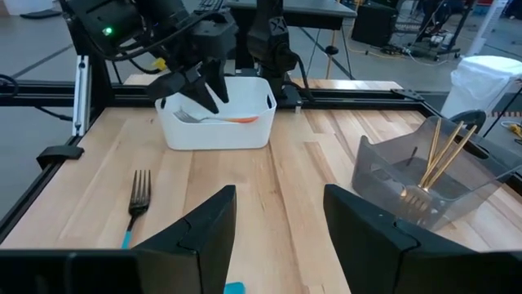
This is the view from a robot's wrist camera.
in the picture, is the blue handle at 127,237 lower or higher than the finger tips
Lower.
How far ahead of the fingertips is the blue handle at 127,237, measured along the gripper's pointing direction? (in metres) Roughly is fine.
About 0.16 metres.
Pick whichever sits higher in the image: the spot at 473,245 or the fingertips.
The fingertips.
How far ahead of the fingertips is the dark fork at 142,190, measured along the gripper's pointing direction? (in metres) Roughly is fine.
About 0.23 metres.
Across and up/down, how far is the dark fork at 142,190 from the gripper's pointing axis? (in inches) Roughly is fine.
Left: 7 inches, down: 5 inches.
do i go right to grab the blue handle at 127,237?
No.
